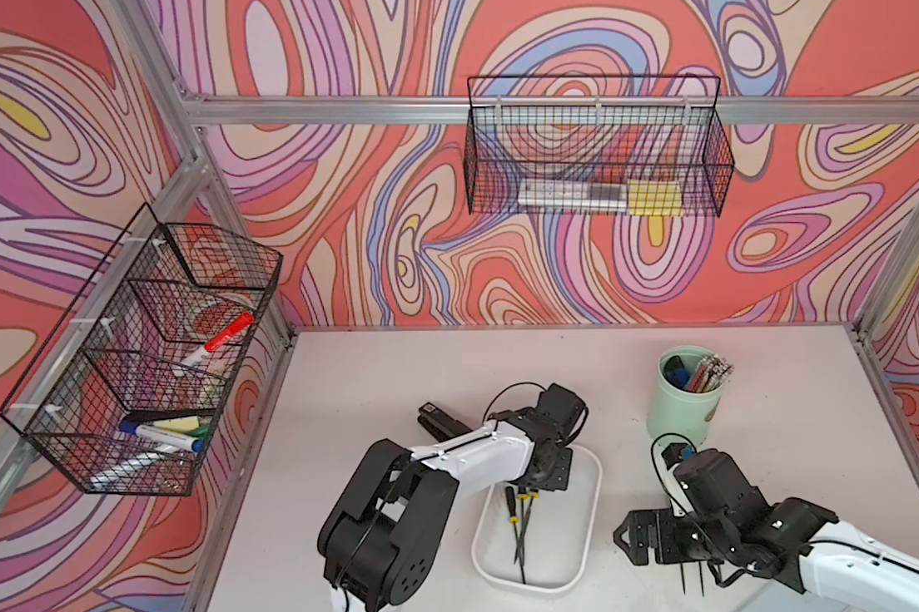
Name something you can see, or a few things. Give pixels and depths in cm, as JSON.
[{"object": "pens in cup", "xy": [712, 369], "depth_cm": 91.8}]
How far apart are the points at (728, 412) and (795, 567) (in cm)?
59.5
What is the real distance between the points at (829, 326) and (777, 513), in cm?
76.6
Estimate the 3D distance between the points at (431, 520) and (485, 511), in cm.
37.2
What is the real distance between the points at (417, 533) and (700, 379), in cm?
54.6
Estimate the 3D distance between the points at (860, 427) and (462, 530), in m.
0.714
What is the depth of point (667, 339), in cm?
122.7
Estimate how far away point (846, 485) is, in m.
1.012
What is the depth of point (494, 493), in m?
0.928
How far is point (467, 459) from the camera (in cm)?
61.8
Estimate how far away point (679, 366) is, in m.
0.998
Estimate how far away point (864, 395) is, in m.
1.135
